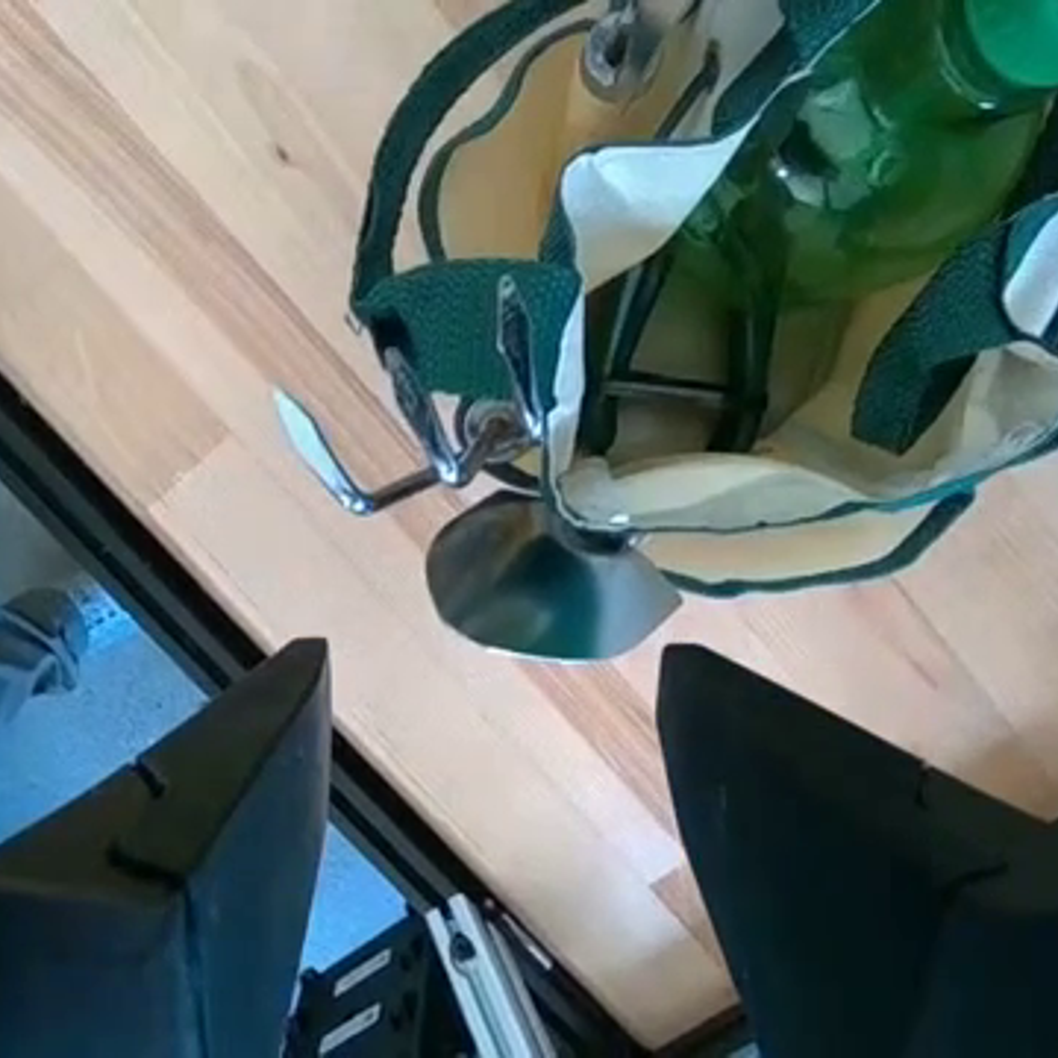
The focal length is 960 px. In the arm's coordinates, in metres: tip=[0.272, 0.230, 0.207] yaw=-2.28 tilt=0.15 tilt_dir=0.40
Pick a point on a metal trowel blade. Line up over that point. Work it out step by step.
Metal trowel blade: pixel (553, 574)
Going straight down, the gripper lands at: (527, 509)
Offset right in the image ≈ 0.006 m
Offset up in the image ≈ -0.010 m
Image right, in the arm's axes = (cos(yaw), sin(yaw)) = (cos(-2.28), sin(-2.28)) = (-0.651, -0.759)
Image up, in the arm's axes = (-sin(yaw), cos(yaw)) = (0.759, -0.651)
Move = offset right · image right + offset up · image up = 0.006 · (-0.651, -0.759) + (-0.010) · (0.759, -0.651) = (-0.011, 0.002) m
Target = tip + move = (0.272, 0.230) + (-0.011, 0.002) = (0.261, 0.232) m
Distance to move = √((-0.011)² + 0.002²) = 0.011 m
Lined up to begin with (within 0.02 m)? 0.011 < 0.02, so yes
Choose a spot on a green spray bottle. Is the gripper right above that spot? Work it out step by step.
Green spray bottle: pixel (862, 177)
Going straight down, the gripper lands at: (527, 509)
Offset right in the image ≈ 0.070 m
Offset up in the image ≈ 0.063 m
Image right, in the arm's axes = (cos(yaw), sin(yaw)) = (cos(-2.28), sin(-2.28)) = (-0.651, -0.759)
Image up, in the arm's axes = (-sin(yaw), cos(yaw)) = (0.759, -0.651)
Move = offset right · image right + offset up · image up = 0.070 · (-0.651, -0.759) + 0.063 · (0.759, -0.651) = (0.002, -0.094) m
Target = tip + move = (0.272, 0.230) + (0.002, -0.094) = (0.274, 0.136) m
Distance to move = √(0.002² + (-0.094)²) = 0.094 m
Lined up (within 0.02 m)? 0.094 ≥ 0.02, so no
